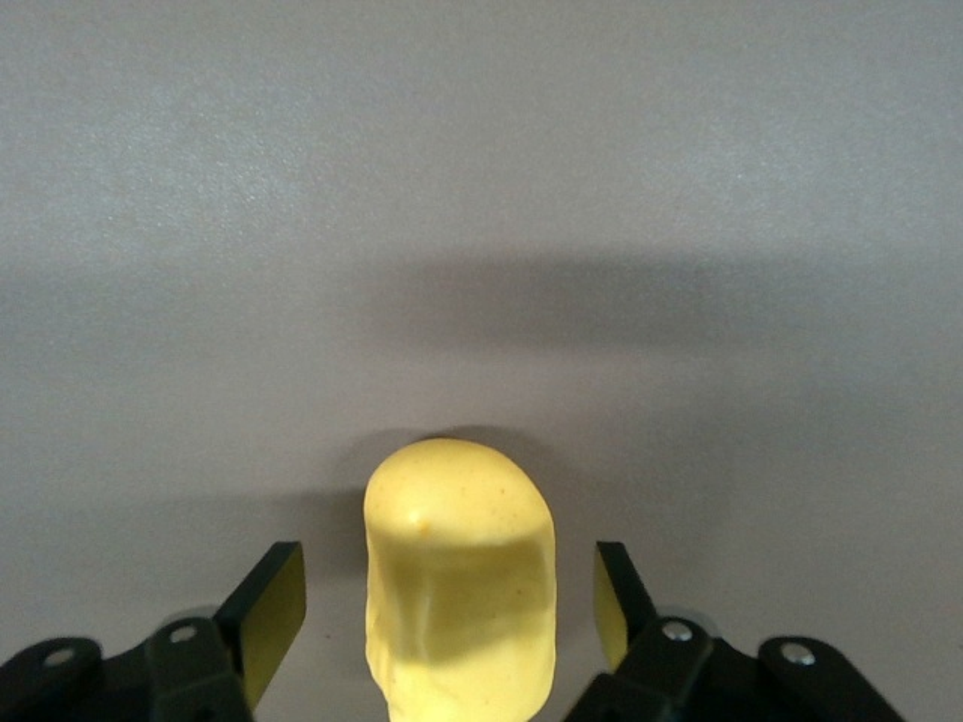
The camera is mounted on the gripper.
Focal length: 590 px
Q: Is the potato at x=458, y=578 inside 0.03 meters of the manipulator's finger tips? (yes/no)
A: yes
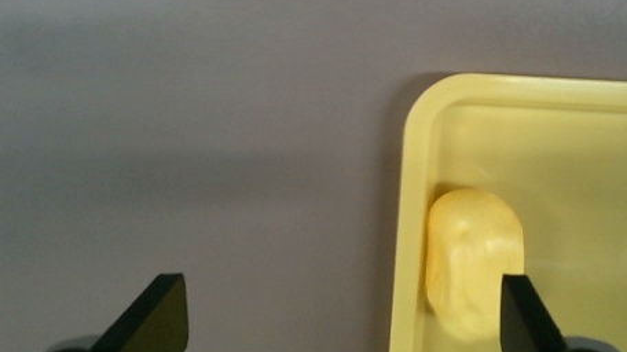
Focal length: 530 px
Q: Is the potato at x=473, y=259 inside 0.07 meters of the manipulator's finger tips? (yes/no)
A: no
